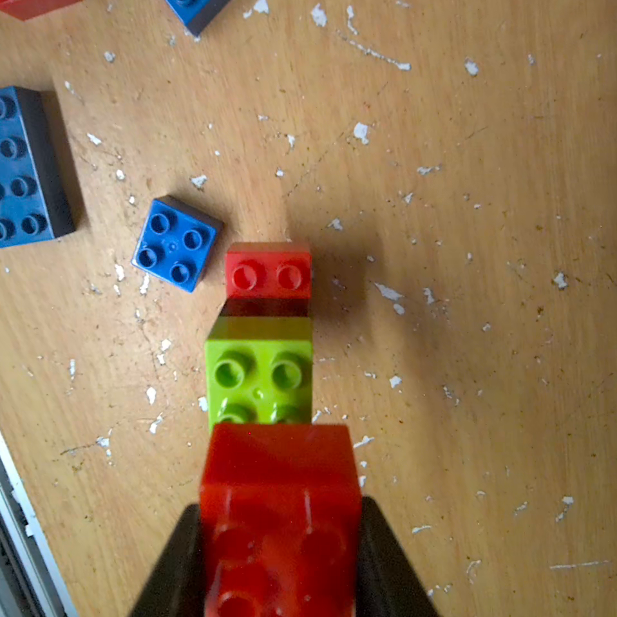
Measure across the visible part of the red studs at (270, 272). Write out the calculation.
True size ~ 3.1 cm
Edge pixels: (225, 272), (312, 272)
Size in the image = 312 - 225 = 87 px
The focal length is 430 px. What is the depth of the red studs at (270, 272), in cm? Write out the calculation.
Depth = focal length * true size / size in the image = 430 * 3.1 / 87 = 15.3 cm
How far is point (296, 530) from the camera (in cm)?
7.9
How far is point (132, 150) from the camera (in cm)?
20.5
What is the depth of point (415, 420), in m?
0.23
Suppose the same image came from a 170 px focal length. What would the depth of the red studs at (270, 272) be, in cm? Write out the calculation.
Depth = focal length * true size / size in the image = 170 * 3.1 / 87 = 6.1 cm
